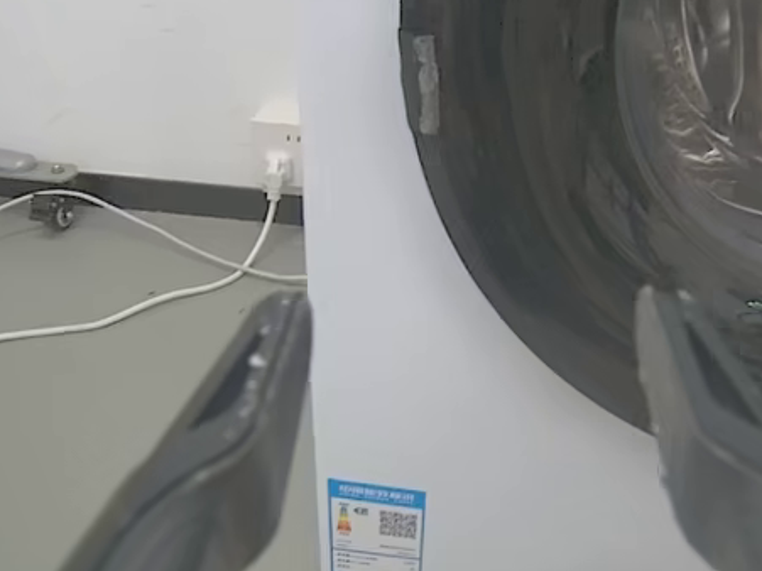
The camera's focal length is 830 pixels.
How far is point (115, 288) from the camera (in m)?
1.07
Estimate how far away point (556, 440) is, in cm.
55.8
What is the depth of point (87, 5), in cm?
107.0
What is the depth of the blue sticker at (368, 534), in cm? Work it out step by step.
True span ≈ 7.3 cm
Endpoints: (326, 533), (422, 537)
Span in the image = √((422 - 326)² + (537 - 533)²) = 96 px
Depth = focal length · true span / span in the image = 830 · 7.3 / 96 = 63.1 cm
